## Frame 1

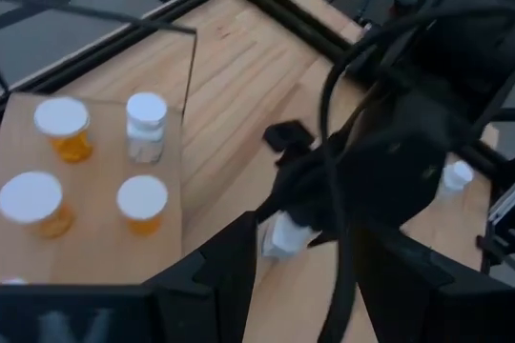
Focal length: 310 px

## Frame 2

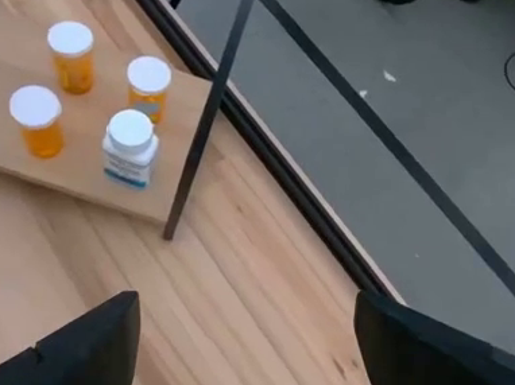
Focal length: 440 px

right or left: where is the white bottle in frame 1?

left

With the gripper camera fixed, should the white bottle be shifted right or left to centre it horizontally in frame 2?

right

